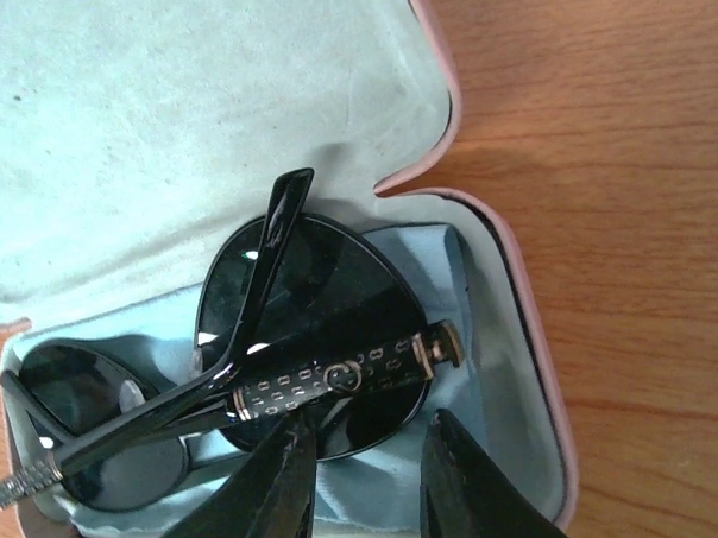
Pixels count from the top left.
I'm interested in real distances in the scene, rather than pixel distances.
The estimated distance from the spot at (126, 481) to the spot at (679, 273) is 138 mm.
The difference in camera distance, the spot at (107, 360) minus the spot at (679, 273), is 39 mm.
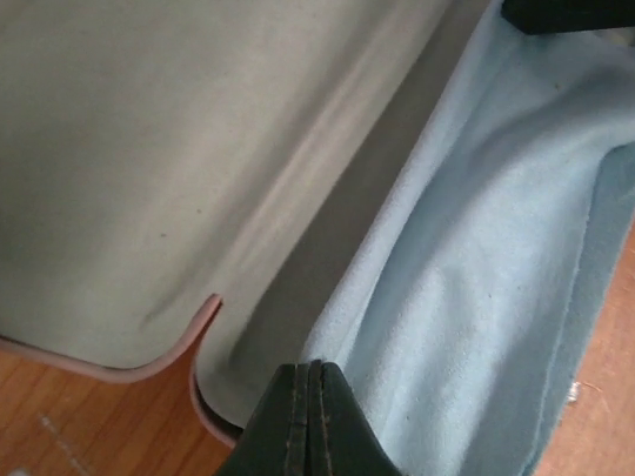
The estimated distance from the spot at (359, 105) to the spot at (113, 190) is 68 mm.
